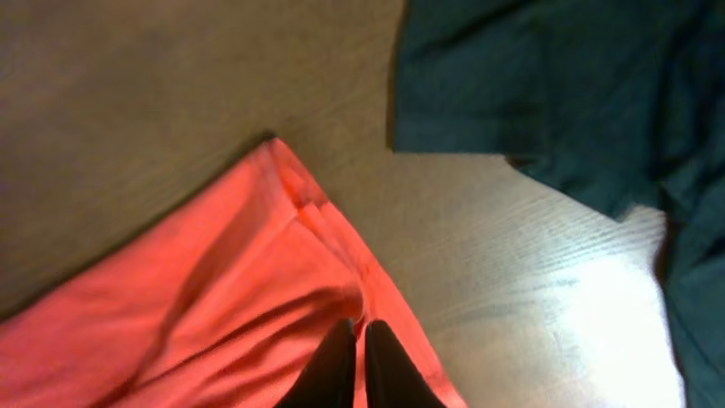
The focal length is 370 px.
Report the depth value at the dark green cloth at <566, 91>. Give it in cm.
21.4
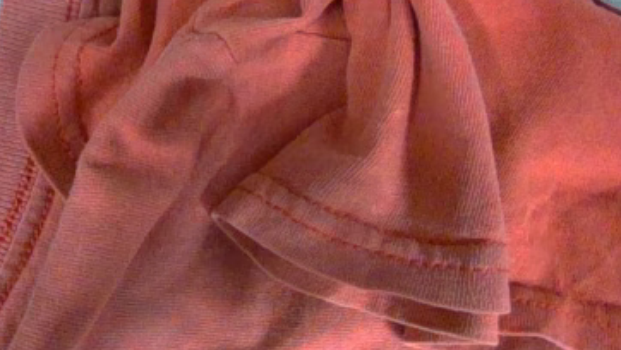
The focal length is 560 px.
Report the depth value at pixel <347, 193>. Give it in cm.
13.0
